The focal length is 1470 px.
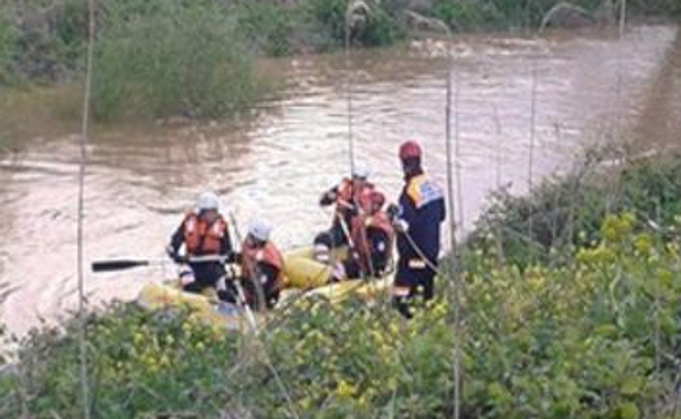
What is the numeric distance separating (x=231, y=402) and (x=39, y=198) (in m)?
12.9

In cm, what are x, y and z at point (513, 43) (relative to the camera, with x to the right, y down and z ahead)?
(378, -362, 3212)

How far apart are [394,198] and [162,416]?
11215 mm

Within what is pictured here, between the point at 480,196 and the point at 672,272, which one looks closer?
the point at 672,272

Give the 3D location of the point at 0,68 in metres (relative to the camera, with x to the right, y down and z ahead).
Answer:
(-4.48, -1.85, 19.62)

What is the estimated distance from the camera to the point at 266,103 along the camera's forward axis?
947 inches

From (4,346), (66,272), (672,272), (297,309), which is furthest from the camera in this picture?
(66,272)

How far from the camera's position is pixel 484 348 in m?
4.61

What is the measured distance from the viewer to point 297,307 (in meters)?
6.55

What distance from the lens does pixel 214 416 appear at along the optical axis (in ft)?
16.0

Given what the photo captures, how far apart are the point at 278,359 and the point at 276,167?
45.4 ft

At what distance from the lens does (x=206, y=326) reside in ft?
25.7

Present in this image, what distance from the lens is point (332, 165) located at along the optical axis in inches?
752

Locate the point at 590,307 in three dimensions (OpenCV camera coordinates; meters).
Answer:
(0.90, 0.35, 5.26)

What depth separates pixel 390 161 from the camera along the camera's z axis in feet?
61.9

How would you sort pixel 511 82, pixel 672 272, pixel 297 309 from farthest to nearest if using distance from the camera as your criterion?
pixel 511 82 > pixel 297 309 > pixel 672 272

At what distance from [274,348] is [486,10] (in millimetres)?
30517

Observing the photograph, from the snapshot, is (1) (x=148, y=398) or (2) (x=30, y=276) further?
(2) (x=30, y=276)

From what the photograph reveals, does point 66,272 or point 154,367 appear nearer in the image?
point 154,367

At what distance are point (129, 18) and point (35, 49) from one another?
2.37 meters

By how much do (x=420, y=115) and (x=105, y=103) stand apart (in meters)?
4.76

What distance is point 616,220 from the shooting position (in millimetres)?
6387

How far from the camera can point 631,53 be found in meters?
30.2
